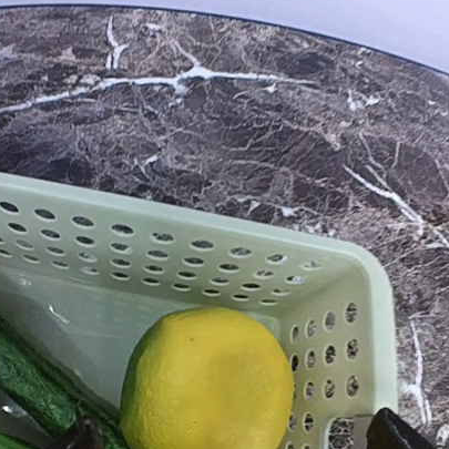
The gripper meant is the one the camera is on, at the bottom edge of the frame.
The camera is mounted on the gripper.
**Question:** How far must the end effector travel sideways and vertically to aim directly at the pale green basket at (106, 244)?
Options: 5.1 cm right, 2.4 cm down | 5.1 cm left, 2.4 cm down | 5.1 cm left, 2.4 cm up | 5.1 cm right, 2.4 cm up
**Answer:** 5.1 cm left, 2.4 cm up

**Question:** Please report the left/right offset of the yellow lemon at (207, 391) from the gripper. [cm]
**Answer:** 1.0 cm left

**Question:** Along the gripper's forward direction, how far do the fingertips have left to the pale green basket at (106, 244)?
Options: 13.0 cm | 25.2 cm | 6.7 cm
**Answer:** 6.7 cm

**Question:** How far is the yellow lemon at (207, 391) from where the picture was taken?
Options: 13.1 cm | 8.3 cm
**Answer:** 13.1 cm

